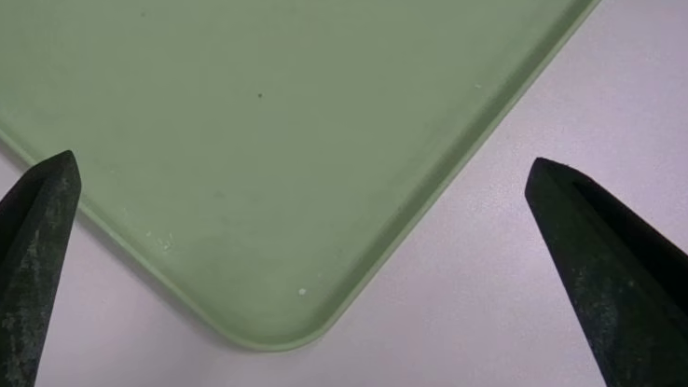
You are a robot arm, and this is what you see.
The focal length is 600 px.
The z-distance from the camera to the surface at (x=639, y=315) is 93 mm.
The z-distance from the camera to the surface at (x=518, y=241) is 275 mm.
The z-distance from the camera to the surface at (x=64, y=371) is 237 mm.
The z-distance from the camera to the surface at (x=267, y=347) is 244 mm.
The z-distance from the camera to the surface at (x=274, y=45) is 270 mm.
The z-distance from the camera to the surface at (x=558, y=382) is 269 mm.
